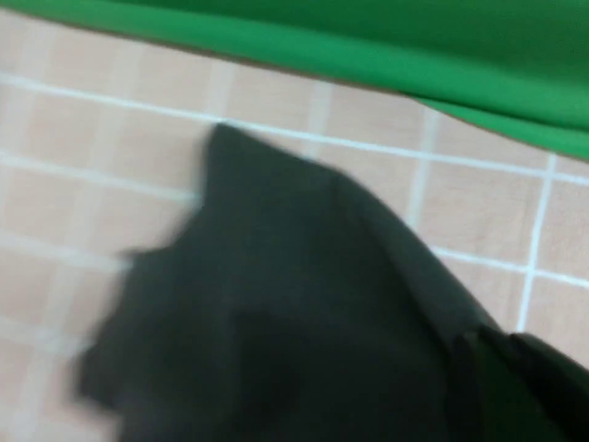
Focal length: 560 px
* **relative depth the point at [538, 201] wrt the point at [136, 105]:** -3.8 centimetres
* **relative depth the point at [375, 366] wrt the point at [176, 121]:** -3.3 centimetres
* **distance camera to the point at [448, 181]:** 22.1 centimetres
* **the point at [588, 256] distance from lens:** 20.8 centimetres
